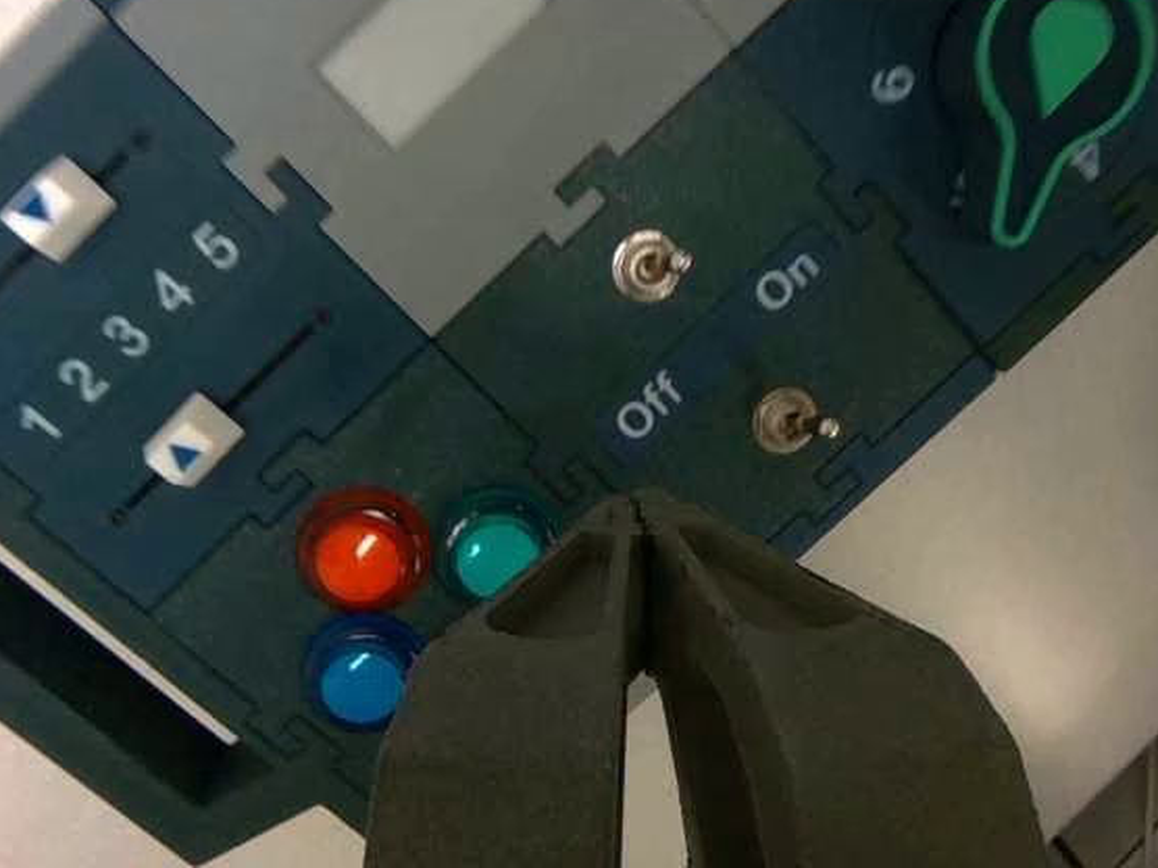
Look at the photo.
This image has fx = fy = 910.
Would you mind estimating how wide the top switch seen at (x=61, y=207) is in cm?
Answer: 1.8 cm
i need the depth for the top switch seen at (x=61, y=207)
(Unit: cm)
Answer: 18.9 cm
